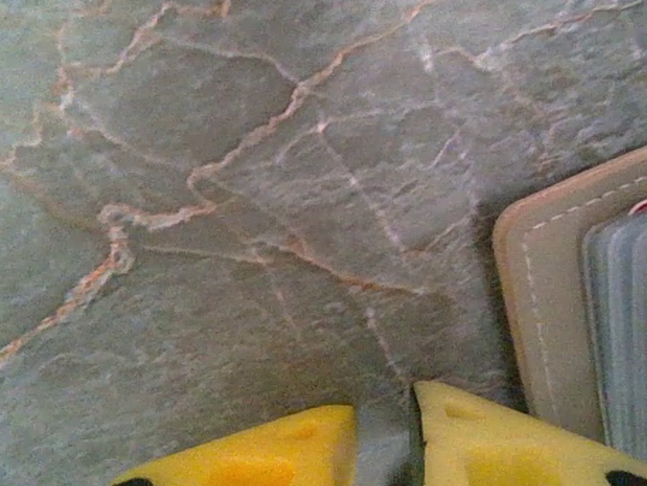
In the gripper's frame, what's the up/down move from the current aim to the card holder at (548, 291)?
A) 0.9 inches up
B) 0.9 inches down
A
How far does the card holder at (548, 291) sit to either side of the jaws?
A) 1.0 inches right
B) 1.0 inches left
A
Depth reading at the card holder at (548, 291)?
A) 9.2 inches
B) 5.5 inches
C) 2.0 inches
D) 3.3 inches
D
